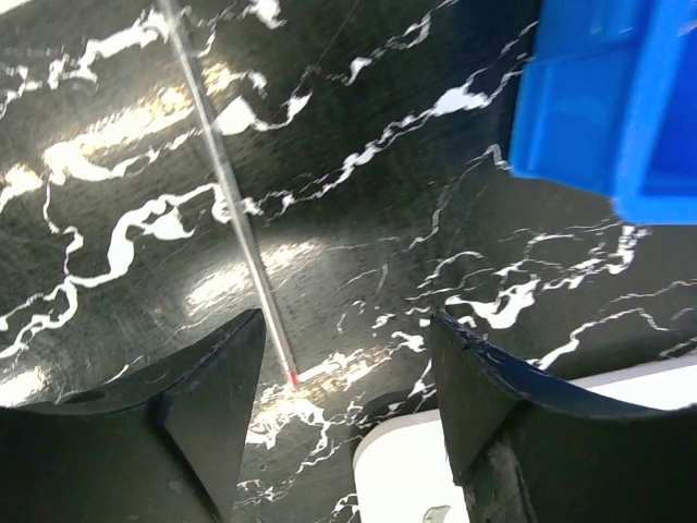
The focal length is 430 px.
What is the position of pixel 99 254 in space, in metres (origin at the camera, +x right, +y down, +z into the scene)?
(-0.123, -0.005, 0.207)

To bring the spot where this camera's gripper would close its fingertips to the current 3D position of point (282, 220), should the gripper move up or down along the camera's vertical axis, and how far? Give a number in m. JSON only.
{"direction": "up", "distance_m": 0.042}

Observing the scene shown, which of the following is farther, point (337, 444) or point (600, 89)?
point (337, 444)

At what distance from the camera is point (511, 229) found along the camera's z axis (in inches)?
9.52

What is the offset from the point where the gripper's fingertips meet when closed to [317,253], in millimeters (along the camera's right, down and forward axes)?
(-15, -26, 77)

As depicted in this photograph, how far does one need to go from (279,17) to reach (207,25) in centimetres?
3.1

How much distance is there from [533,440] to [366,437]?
217mm

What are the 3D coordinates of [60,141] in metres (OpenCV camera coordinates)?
(-0.129, -0.055, 0.187)

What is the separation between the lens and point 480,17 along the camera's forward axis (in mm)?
200

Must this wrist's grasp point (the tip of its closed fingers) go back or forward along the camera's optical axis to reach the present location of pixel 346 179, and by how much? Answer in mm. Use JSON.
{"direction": "forward", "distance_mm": 66}

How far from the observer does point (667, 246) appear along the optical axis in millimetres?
265

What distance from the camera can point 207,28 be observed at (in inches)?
7.16

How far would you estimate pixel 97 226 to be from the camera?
7.96 inches

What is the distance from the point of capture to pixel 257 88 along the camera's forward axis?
0.194 meters

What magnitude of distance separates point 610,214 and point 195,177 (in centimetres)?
23.4

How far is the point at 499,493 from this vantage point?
8.1 centimetres

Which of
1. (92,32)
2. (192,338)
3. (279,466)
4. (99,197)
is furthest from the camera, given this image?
(279,466)

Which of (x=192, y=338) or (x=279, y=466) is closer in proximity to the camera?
(x=192, y=338)

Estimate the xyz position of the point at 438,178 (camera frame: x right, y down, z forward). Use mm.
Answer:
(46, -46, 223)

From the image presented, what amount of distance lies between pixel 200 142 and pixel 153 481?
16.3cm

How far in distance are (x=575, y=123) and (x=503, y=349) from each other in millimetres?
149

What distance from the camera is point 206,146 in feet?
0.650

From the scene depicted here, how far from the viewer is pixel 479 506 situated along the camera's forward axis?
0.305ft

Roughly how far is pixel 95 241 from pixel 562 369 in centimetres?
29.2

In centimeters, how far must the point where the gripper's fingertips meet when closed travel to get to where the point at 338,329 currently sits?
9.7

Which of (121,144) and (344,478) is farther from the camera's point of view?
(344,478)

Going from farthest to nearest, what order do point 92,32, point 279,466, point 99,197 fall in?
1. point 279,466
2. point 99,197
3. point 92,32
